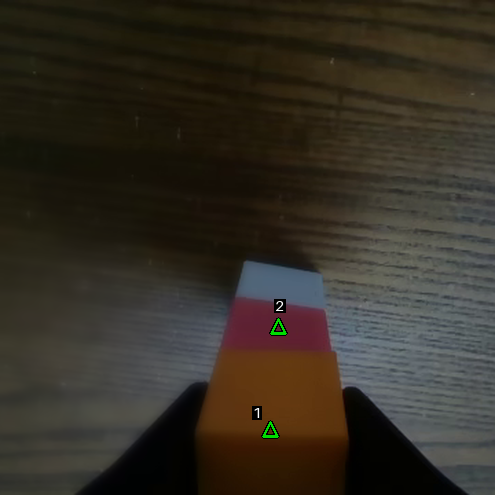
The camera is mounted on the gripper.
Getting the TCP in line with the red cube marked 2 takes 0.001 metres to the right and 0.007 metres up.
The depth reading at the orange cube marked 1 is 0.077 metres.
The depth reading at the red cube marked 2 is 0.113 metres.
